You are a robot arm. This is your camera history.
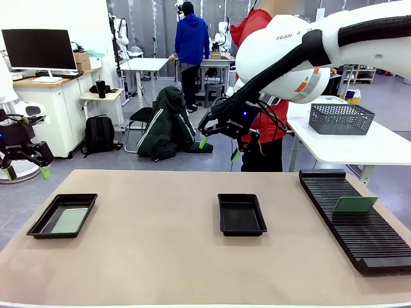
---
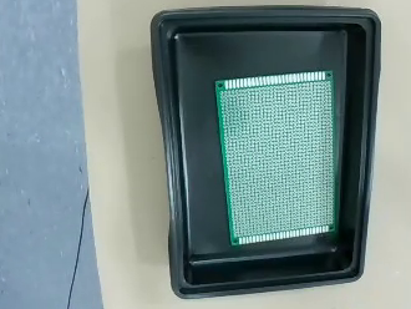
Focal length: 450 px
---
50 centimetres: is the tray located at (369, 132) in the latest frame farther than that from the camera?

No

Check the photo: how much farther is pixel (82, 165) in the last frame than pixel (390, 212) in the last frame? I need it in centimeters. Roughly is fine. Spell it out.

Eighty-six centimetres

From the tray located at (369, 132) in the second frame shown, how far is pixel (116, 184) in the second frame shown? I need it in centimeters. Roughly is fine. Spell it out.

Seventeen centimetres

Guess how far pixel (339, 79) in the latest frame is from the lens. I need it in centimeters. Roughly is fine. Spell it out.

Twenty-nine centimetres

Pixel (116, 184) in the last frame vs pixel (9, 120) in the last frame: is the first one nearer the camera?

Yes

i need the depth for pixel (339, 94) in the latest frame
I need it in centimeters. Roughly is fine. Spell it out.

Thirty centimetres

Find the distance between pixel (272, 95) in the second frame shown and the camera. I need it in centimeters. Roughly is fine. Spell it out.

Twenty-nine centimetres

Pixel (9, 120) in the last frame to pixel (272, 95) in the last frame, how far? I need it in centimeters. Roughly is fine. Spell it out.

One hundred two centimetres

